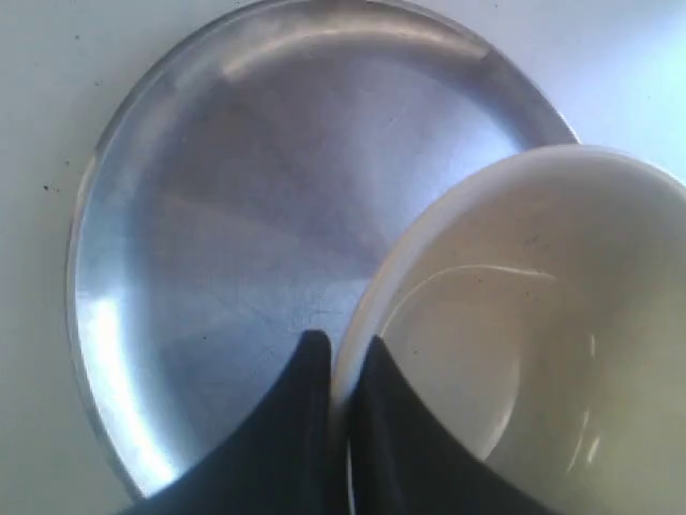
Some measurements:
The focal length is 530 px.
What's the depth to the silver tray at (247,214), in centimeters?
Approx. 20.2 centimeters.
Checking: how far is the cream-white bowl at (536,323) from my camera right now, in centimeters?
Approx. 17.2 centimeters.
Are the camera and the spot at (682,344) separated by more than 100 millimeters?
Yes.
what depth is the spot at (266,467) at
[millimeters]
Approx. 68 millimeters.
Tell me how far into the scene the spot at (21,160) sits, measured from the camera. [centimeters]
Approx. 18.1 centimeters.
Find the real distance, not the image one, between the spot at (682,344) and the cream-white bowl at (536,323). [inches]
Approx. 1.6 inches.
